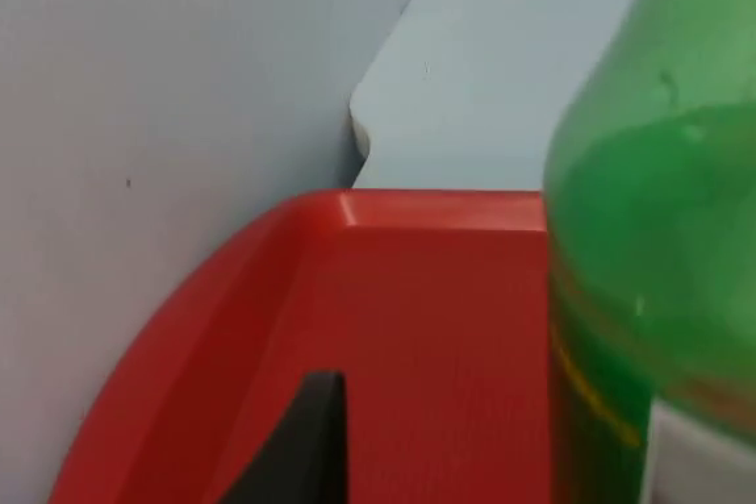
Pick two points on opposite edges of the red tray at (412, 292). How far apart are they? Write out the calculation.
Physical size ≈ 14.1 cm
Edge pixels: (130, 347), (544, 347)
Size in pixels = 544 - 130 = 414 px
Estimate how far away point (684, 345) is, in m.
0.27
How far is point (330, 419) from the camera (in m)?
0.10
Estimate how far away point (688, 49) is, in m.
0.42
